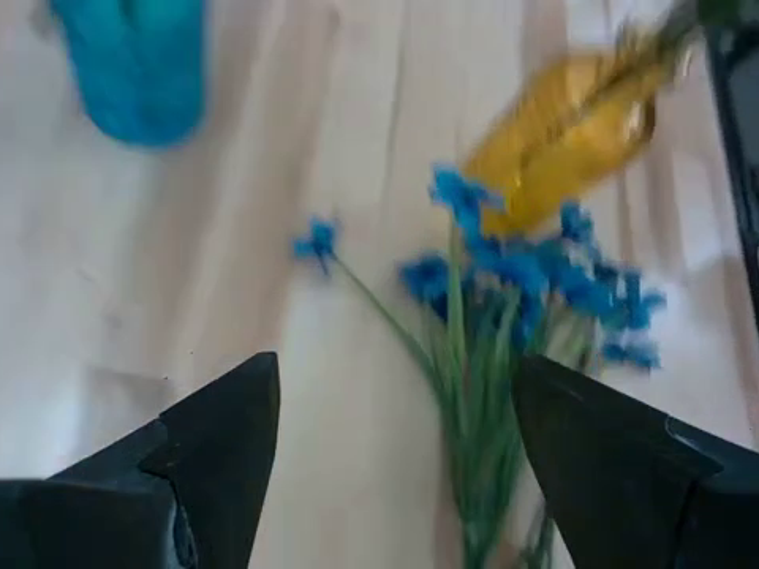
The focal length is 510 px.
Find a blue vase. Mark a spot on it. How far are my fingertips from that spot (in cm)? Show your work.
Where the fingertips would meet: pixel (397, 378), depth ≈ 11.0 cm
Blue vase: pixel (135, 38), depth ≈ 21.0 cm
Forward = object depth - fingertip depth = 21.0 - 11.0 = 10.0 cm
Right of the fingertips ≈ -9.9 cm
Down from the fingertips ≈ -12.3 cm
Distance = √(forward² + right² + down²) = √(10.0² + (-9.9)² + (-12.3)²) = 18.7 cm
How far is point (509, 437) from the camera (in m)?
0.263
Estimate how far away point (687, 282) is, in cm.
34.5
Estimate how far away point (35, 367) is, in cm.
22.0
